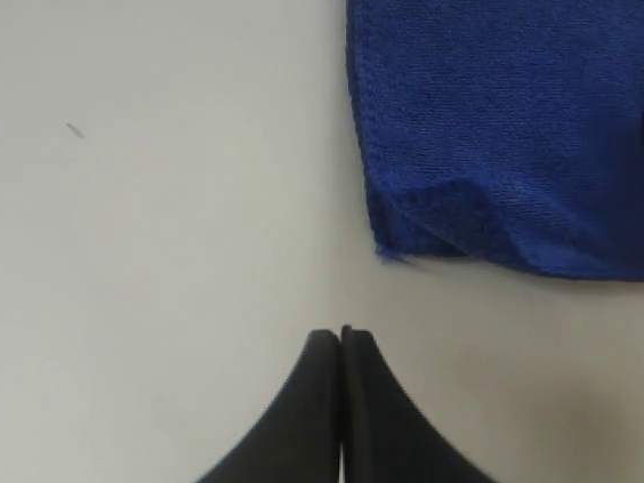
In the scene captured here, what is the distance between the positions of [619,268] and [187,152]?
156 millimetres

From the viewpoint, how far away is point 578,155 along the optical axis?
199mm

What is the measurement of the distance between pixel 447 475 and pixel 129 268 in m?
0.140

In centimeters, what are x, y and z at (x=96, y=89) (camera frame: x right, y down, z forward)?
(-7.5, -5.1, 18.9)

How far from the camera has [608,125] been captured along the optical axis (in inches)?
8.00

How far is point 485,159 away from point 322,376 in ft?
0.404

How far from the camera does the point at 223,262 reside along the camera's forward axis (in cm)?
18.8

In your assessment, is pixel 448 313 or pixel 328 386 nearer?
pixel 328 386

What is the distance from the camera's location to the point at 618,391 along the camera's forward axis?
0.202 metres

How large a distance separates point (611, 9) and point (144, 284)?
197mm

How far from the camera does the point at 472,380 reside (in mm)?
195

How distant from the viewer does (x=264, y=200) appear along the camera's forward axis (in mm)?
192

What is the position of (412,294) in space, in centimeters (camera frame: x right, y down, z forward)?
(3.2, 1.8, 19.6)

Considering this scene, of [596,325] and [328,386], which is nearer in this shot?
[328,386]

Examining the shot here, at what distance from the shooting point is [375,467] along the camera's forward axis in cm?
7.1

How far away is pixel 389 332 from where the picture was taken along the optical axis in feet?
0.634
